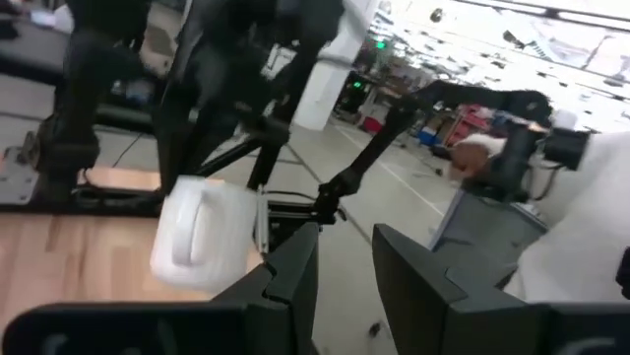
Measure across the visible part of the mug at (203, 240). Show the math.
Physical span ~ 9.5 cm
Edges: (192, 287), (218, 179)
Span in the image = sqrt((218 - 192)**2 + (287 - 179)**2) = 111 px
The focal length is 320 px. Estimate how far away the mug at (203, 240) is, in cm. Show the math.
Depth = focal length * physical span / span in the image = 320 * 9.5 / 111 = 27.4 cm
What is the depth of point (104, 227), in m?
0.574
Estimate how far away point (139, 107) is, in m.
0.873
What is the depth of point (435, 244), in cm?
142.0
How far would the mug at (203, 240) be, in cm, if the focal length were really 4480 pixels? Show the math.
Depth = focal length * physical span / span in the image = 4480 * 9.5 / 111 = 383.4 cm
